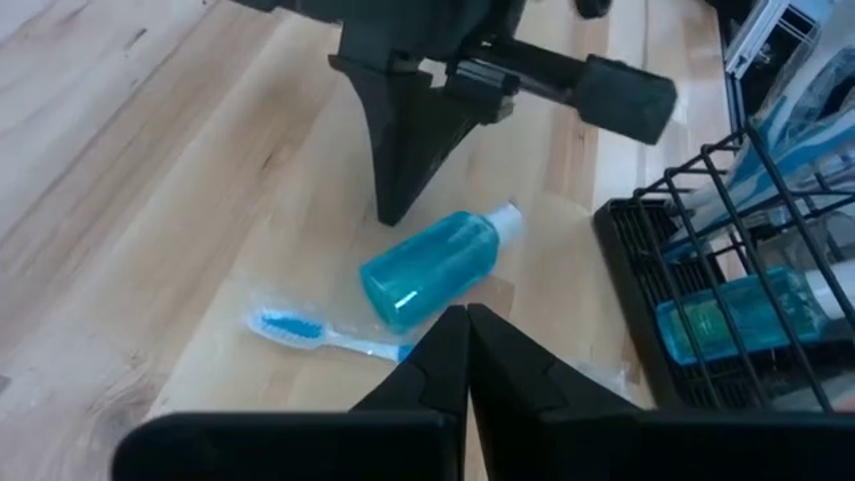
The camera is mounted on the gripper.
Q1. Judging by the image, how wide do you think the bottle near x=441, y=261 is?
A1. 35 millimeters.

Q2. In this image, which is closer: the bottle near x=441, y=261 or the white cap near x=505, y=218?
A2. The bottle.

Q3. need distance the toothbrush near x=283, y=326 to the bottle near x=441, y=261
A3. 75 millimeters.

